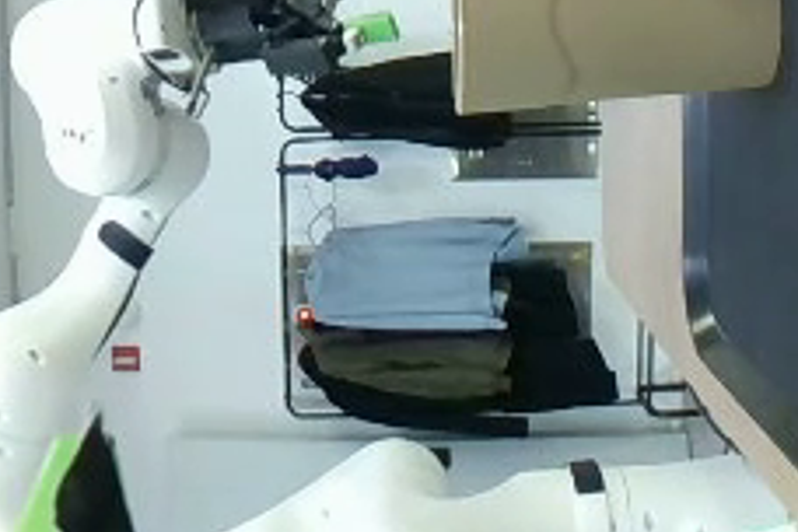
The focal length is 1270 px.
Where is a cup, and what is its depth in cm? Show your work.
Position in the image: (561, 26)
Endpoints: (456, 26), (778, 26)
Span in the image = 778 − 456 = 322 px
True span ≈ 15.6 cm
Distance = focal length × true span / span in the image = 1270 × 15.6 / 322 = 61.5 cm
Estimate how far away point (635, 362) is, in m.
4.252
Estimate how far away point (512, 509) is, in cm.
97.5
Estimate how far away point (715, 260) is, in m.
0.723
